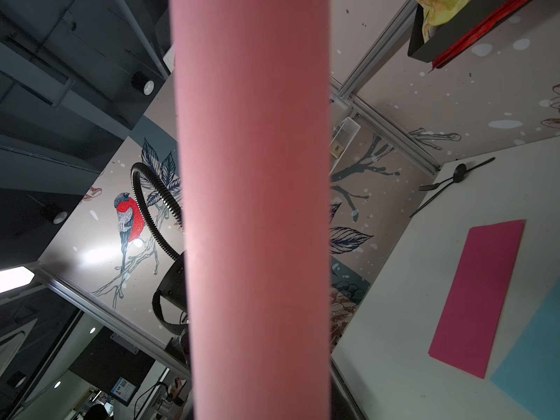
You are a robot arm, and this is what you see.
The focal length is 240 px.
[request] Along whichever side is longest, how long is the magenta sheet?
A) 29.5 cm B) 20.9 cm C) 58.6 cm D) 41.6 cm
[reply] A
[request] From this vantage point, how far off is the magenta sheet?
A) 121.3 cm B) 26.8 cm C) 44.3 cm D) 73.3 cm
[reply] C
